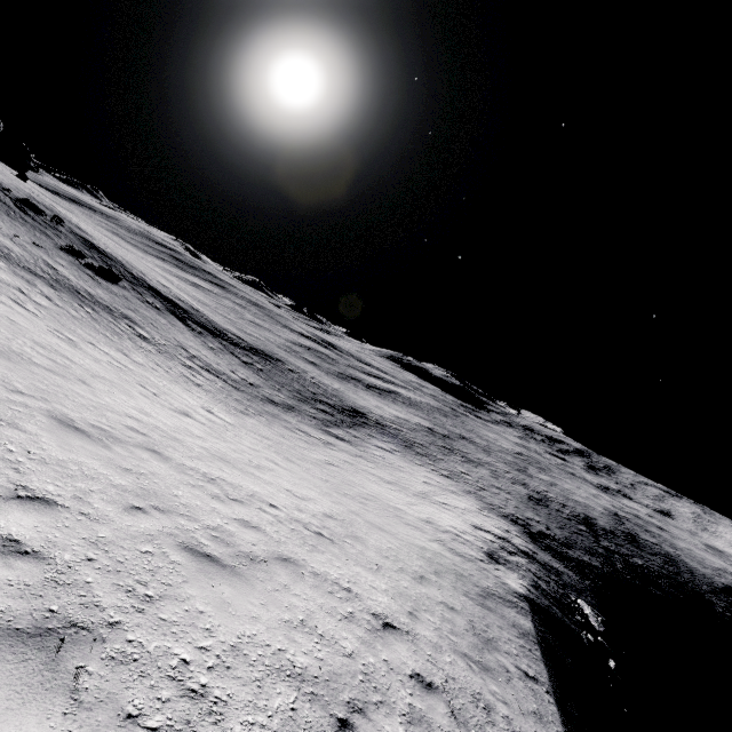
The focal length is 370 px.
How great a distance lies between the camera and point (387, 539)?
12188 millimetres

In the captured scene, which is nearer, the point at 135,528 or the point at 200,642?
the point at 200,642

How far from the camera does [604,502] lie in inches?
2584

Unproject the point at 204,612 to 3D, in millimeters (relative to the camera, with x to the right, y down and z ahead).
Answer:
(-1935, 2946, 4375)

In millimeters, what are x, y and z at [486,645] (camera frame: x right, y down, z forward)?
(2895, 6709, 8781)

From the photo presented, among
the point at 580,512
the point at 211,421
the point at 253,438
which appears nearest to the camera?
the point at 211,421

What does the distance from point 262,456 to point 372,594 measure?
26.8 feet

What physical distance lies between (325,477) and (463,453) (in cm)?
3905

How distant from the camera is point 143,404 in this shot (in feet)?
40.3

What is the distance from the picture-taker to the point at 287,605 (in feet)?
18.1

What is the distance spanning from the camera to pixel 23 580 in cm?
343

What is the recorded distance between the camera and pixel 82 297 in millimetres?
22672

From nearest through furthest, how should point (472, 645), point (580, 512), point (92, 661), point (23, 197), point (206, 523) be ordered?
point (92, 661) → point (206, 523) → point (472, 645) → point (23, 197) → point (580, 512)

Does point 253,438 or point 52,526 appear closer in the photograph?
point 52,526

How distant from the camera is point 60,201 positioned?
78.8 metres

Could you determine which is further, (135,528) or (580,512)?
(580,512)

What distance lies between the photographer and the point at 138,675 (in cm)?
321

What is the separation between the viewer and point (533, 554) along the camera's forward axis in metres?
25.9

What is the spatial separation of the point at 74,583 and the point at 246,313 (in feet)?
262

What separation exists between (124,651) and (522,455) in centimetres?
8165

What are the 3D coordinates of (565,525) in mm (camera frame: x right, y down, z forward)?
(22221, 17764, 40750)

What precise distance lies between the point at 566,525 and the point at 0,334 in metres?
48.6

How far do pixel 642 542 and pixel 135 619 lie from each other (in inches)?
2473
